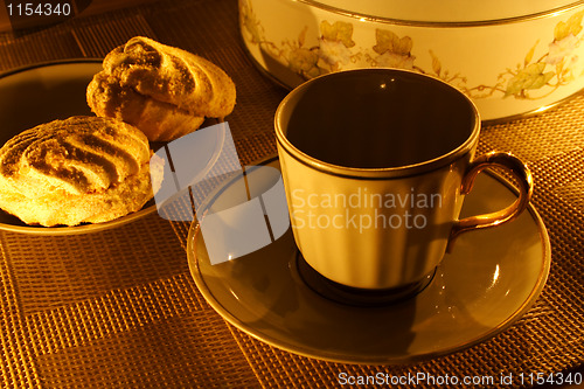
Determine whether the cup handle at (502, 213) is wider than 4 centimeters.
No.
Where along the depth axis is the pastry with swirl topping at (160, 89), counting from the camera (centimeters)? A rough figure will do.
46 centimeters.
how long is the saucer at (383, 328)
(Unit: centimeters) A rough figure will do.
14 centimeters.
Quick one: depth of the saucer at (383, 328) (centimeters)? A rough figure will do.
38 centimeters.
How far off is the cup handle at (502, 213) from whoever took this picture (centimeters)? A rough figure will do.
39 centimeters.
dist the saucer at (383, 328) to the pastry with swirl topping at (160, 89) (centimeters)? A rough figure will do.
17 centimeters.
